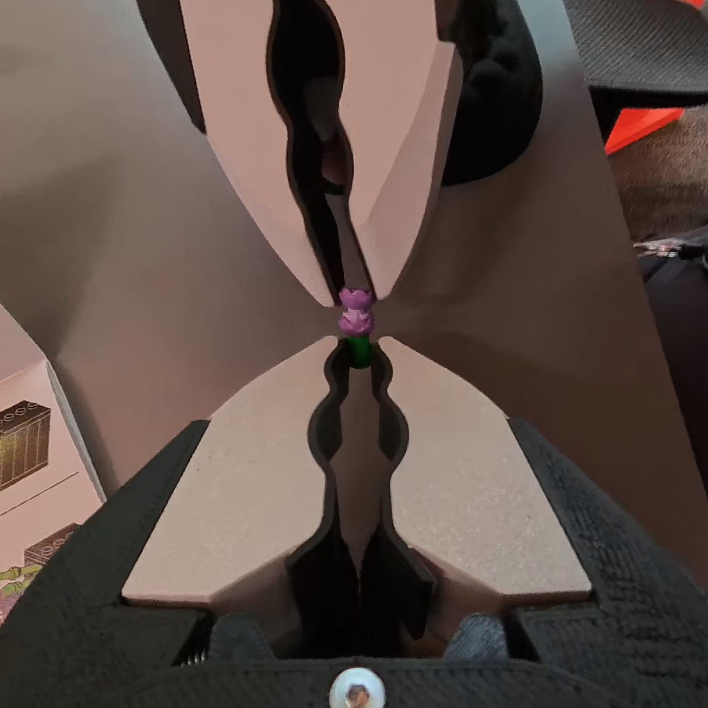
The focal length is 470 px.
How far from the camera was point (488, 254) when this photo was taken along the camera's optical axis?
0.186m

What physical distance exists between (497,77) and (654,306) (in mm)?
118

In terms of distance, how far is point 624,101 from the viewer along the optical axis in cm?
32.4

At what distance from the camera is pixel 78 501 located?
148 mm

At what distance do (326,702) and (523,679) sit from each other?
0.021 m

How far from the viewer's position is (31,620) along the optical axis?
60mm

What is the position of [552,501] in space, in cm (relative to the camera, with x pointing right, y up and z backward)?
(3.2, -2.4, -7.5)

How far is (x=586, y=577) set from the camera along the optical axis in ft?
0.207

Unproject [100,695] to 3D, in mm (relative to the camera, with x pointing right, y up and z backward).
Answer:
(-29, -39, -52)

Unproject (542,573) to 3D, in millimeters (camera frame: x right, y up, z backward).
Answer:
(26, -31, -64)

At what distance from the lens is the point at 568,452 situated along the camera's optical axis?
155 mm

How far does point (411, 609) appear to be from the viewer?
0.071m

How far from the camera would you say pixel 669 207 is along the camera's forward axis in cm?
105.6

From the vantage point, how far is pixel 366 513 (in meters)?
0.149

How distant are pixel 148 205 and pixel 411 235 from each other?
5.24 inches
